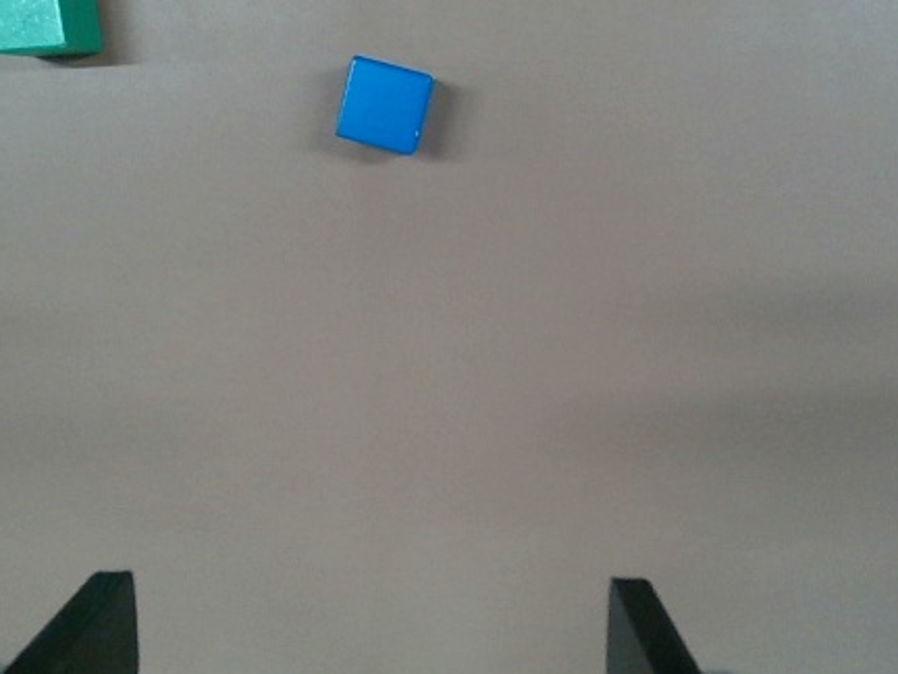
- For someone standing in front of the camera and facing it, is the green cube near 42,11 to their right or left?
- Right
- In standard image pixel coordinates, would the check x(the small blue cube near 383,109) < x(the green cube near 42,11) pass?
- No
